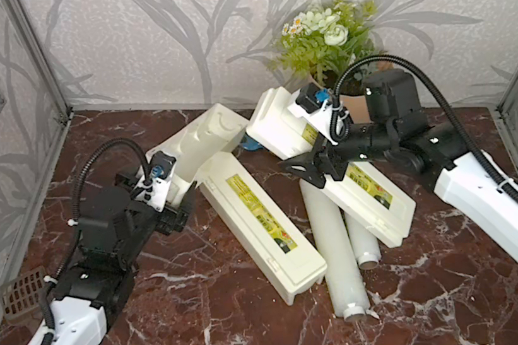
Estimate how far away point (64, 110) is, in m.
1.239
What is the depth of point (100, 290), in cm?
57.7
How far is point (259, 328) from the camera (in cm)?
86.7
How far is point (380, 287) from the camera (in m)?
0.921
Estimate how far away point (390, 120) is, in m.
0.596
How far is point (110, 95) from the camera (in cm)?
124.0
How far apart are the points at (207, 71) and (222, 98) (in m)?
0.089
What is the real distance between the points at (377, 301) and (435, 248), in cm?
18.0
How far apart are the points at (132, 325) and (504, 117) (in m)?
1.063
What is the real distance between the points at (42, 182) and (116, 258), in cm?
64.4
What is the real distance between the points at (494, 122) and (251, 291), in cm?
77.4
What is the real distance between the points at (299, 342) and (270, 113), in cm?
44.2
